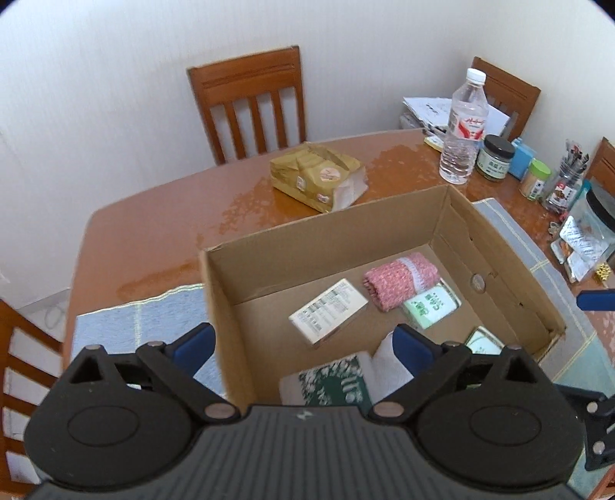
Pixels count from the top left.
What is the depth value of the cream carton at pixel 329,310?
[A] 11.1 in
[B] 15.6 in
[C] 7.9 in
A
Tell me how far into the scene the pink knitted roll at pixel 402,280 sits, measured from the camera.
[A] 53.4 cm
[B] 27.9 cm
B
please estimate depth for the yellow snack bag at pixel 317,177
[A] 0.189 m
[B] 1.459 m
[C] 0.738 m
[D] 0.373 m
D
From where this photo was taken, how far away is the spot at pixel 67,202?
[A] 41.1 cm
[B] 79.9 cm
B
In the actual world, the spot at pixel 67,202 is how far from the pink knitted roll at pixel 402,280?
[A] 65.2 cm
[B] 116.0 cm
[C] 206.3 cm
B
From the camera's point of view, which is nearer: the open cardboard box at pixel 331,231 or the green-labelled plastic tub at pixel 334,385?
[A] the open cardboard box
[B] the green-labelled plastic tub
B
